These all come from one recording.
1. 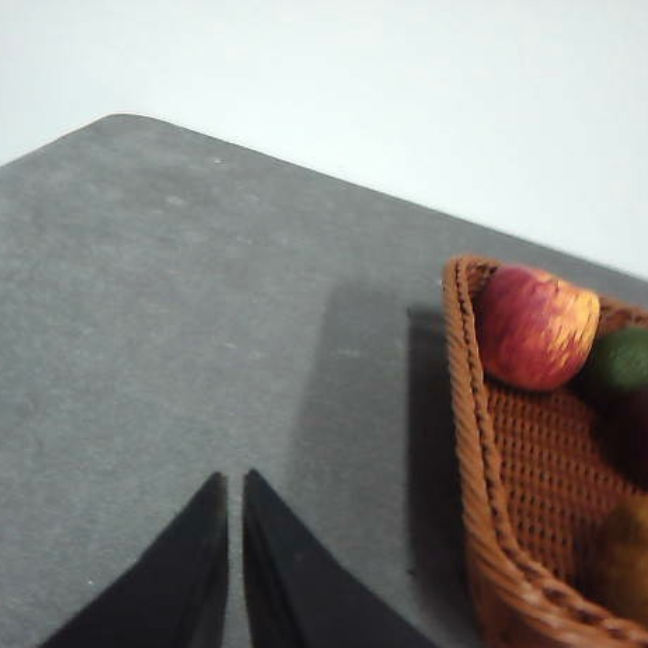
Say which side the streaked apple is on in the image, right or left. right
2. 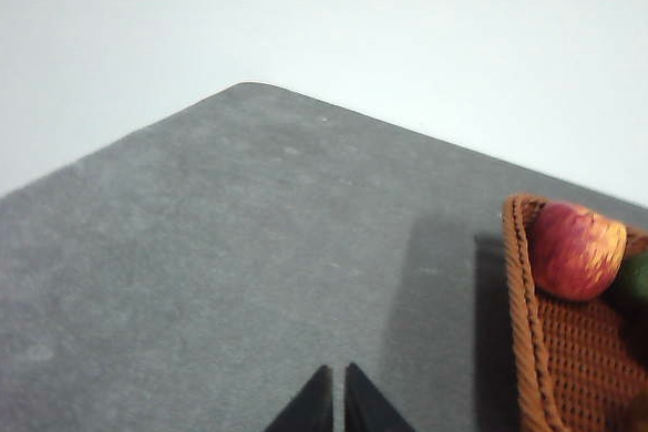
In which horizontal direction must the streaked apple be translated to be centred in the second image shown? left
